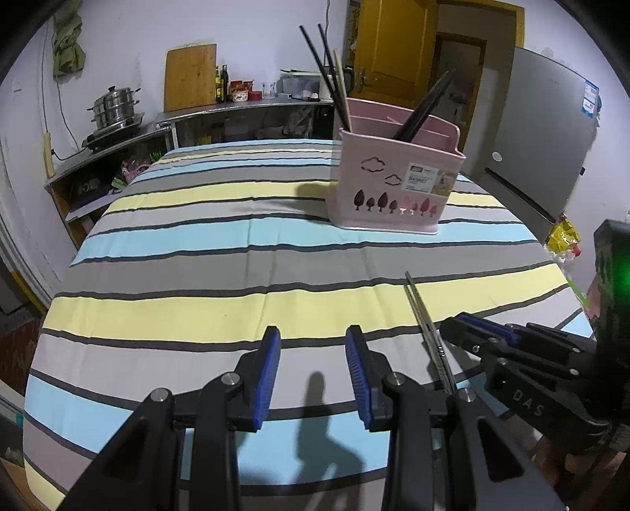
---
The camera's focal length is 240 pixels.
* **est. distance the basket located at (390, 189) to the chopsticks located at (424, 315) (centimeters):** 13.7
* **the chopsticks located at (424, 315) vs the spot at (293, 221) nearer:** chopsticks located at (424, 315)
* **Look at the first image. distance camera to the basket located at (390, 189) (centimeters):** 24.3
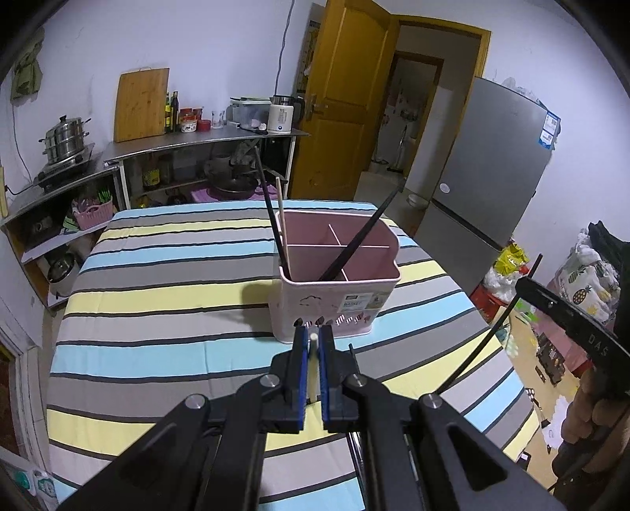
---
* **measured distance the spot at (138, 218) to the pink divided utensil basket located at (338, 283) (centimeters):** 51.1
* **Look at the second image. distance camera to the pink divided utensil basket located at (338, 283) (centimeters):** 25.3
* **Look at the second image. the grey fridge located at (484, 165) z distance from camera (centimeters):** 86.8
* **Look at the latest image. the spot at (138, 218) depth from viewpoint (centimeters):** 46.4
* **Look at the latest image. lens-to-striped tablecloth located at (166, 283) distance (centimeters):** 33.1
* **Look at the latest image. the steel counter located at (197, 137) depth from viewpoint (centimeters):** 101.0
